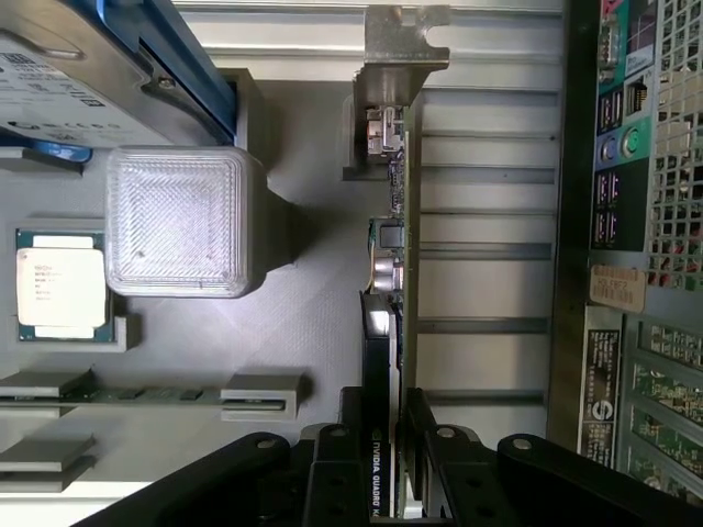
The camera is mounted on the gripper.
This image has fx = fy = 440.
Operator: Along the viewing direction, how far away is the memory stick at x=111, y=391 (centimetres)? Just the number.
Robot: 21.5
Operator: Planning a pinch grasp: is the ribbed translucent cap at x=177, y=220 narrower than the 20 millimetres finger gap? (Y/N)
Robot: N
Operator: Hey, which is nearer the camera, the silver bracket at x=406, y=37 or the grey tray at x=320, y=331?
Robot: silver bracket
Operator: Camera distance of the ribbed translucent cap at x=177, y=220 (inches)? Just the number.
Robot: 3.2
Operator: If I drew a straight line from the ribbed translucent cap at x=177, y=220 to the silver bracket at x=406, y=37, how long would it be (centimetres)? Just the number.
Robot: 8.1
